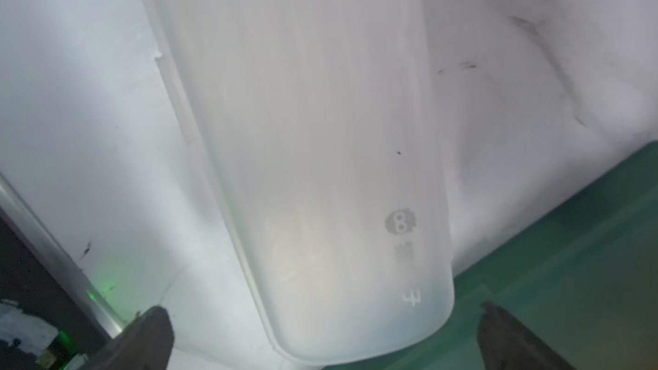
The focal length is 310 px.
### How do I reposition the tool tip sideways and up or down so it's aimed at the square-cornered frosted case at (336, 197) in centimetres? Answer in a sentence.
The alignment correction needed for the square-cornered frosted case at (336, 197) in the end effector's frame is 0.2 cm right and 2.5 cm up.

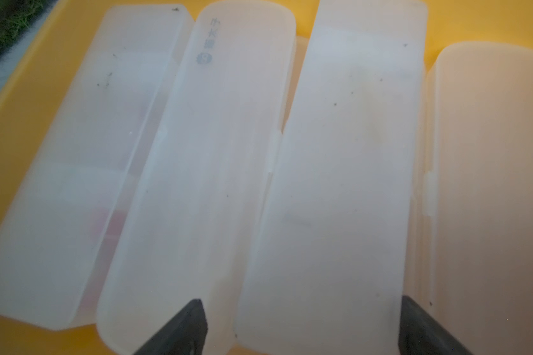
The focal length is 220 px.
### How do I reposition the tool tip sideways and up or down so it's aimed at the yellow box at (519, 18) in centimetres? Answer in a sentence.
The alignment correction needed for the yellow box in the end effector's frame is 13.8 cm right and 11.6 cm up.

